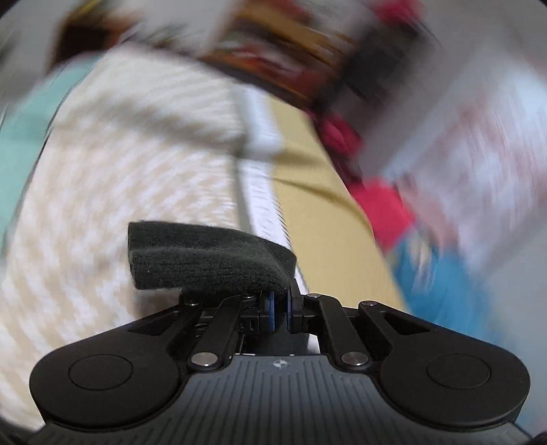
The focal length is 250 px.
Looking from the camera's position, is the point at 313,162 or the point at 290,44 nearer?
the point at 313,162

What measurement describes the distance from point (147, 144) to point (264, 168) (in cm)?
19.0

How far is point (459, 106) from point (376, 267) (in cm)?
160.2

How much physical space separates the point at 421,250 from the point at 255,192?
0.64 metres

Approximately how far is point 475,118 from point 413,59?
1.870ft

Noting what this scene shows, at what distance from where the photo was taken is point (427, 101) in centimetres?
149.6

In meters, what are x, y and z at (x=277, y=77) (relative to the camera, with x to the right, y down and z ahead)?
(-0.014, -0.925, 1.452)

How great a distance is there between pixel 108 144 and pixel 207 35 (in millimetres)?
1531

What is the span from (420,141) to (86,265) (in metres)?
1.90

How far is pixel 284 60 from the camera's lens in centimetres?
138.0

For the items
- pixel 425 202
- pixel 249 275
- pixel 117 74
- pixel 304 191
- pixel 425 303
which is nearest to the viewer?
pixel 249 275

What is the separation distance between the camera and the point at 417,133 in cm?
157.1

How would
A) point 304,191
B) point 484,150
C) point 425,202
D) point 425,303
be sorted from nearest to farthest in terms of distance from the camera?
point 304,191 < point 425,303 < point 425,202 < point 484,150

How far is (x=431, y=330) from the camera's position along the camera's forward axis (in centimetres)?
6.3

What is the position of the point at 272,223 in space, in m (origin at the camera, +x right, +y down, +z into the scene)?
(-0.010, 0.001, 0.365)

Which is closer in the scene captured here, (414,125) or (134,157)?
(134,157)

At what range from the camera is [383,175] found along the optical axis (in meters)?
1.79

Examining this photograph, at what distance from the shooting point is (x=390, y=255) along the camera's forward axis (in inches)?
32.89

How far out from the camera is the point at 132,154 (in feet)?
0.92

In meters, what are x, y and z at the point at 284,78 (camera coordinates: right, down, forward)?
(0.032, -0.925, 1.469)

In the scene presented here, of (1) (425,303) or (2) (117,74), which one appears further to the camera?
(1) (425,303)

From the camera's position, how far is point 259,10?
42.76 inches

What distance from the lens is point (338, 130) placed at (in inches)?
71.99
